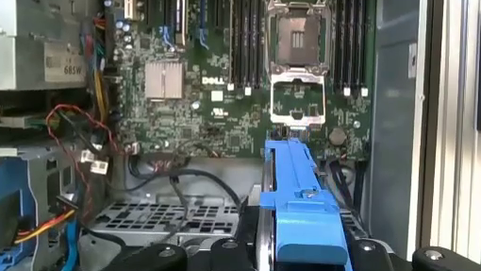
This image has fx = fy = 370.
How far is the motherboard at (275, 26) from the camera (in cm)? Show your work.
Actual size ≈ 30.9 cm
Edge pixels: (114, 24), (373, 28)
Apparent size = √((373 − 114)² + (28 − 24)²) = 259 px
Distance = focal length × actual size / apparent size = 370 × 30.9 / 259 = 44.1 cm
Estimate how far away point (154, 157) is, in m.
0.456
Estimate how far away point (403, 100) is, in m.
0.345
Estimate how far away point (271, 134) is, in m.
0.440
